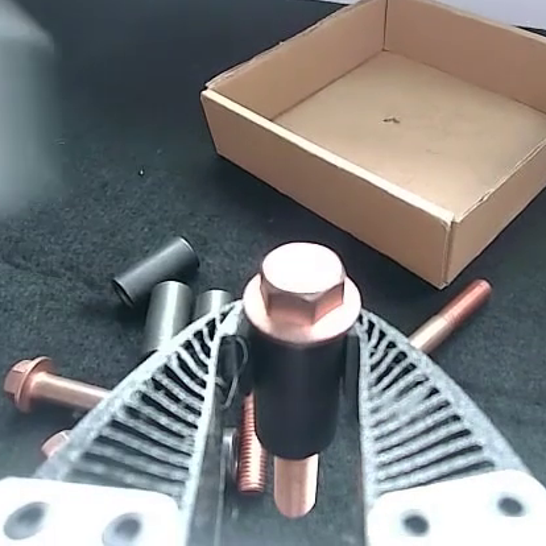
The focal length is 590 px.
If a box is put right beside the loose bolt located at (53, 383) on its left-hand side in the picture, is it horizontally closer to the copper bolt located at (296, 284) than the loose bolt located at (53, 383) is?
no
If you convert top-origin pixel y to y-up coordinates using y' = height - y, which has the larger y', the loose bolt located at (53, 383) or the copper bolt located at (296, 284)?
the copper bolt
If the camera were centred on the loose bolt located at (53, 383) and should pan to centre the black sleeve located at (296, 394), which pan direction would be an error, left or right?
left
